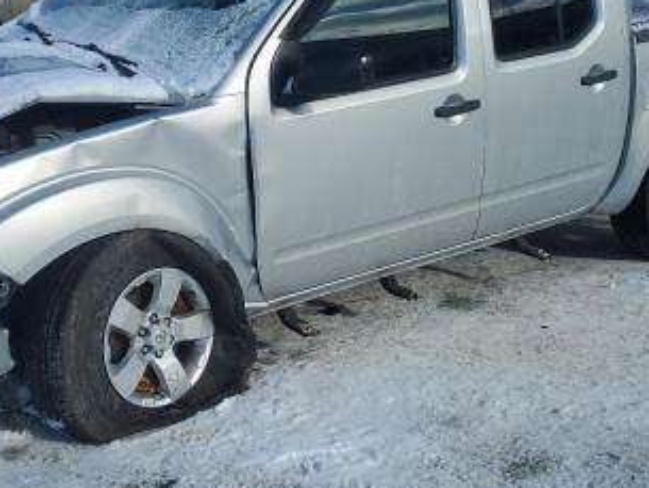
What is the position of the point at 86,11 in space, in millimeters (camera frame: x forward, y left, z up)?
(4801, 1055, 1027)

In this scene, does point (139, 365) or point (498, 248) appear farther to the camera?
point (498, 248)

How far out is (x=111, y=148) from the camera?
3.61m

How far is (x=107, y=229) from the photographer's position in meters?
3.56

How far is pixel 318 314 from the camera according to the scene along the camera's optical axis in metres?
5.00

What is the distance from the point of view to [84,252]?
3.54 metres

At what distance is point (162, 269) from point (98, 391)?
0.45 metres

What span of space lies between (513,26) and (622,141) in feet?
3.01

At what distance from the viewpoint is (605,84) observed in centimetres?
501

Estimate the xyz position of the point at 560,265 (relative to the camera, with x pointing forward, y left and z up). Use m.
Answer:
(5.74, -1.20, -0.10)

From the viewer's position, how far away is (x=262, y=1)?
13.5ft

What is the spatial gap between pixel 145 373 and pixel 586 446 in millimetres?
1516

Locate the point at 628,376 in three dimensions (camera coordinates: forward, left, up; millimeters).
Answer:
(4429, -1176, -507)

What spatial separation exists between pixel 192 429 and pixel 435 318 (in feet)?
4.84

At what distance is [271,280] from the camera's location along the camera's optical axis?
4.11 meters

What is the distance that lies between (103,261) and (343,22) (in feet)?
4.41

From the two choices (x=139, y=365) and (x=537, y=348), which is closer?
(x=139, y=365)

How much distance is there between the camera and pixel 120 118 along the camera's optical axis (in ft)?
12.7

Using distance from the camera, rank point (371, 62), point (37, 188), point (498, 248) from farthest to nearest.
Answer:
1. point (498, 248)
2. point (371, 62)
3. point (37, 188)

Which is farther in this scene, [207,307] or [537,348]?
[537,348]

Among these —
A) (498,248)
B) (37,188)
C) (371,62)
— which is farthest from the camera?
(498,248)

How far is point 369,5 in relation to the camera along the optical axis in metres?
4.24

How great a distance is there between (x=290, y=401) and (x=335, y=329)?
0.75 metres
